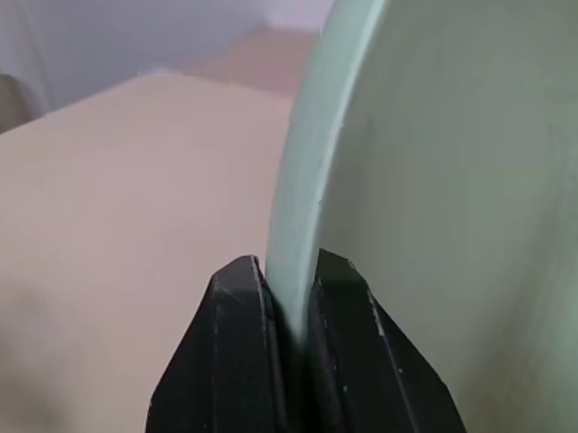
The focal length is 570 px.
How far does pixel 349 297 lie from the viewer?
0.244ft

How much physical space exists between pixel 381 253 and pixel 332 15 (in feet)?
0.184

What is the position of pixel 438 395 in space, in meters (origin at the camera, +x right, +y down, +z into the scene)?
(0.017, 0.021, 0.066)

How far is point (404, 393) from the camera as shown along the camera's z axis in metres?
0.065

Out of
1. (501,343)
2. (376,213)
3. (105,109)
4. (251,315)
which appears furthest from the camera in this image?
(105,109)

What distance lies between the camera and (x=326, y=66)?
0.244 ft

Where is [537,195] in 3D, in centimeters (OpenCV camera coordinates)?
(7.6, -0.6, 18.5)

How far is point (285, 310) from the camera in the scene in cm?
7.6

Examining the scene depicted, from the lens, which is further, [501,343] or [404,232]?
[501,343]

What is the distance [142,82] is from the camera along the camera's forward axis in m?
0.775

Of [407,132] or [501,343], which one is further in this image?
[501,343]

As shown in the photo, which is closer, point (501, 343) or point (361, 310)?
point (361, 310)

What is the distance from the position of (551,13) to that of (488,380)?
0.110 meters

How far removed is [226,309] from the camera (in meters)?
0.072

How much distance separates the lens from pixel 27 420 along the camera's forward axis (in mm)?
298

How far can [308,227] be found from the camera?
7.3 cm

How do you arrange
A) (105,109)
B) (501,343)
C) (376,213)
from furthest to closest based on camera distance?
1. (105,109)
2. (501,343)
3. (376,213)

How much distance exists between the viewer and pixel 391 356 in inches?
2.69

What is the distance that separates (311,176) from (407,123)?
0.174 ft

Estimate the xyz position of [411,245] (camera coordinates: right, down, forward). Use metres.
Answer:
(0.027, 0.007, 0.131)

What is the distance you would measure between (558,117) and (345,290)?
0.132 metres

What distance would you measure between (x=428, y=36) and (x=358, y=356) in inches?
3.04
